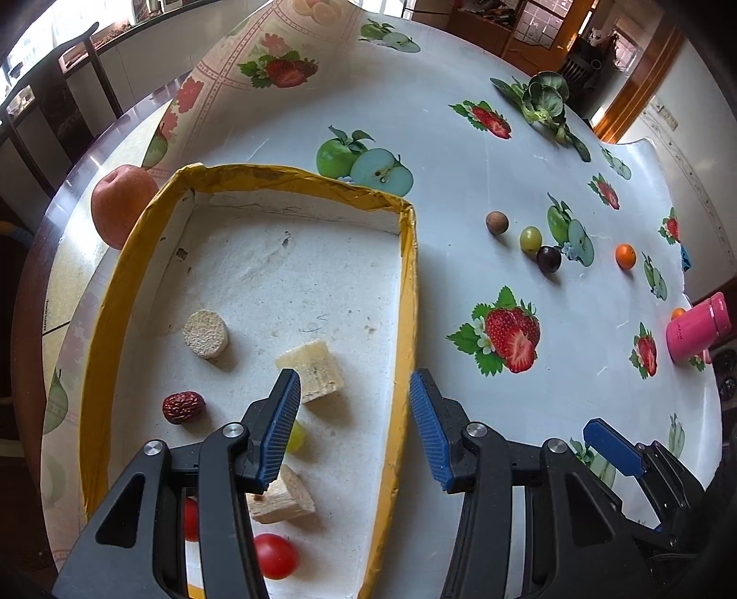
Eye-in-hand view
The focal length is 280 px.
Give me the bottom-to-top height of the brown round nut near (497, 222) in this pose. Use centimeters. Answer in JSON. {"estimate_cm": 2}
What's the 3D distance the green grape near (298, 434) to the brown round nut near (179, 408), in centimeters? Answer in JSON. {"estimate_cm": 8}
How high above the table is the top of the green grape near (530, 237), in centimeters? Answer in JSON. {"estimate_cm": 2}
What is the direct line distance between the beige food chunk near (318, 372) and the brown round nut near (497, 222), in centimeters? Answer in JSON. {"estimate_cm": 20}
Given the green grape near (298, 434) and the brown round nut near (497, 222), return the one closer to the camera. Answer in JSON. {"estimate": "green grape"}
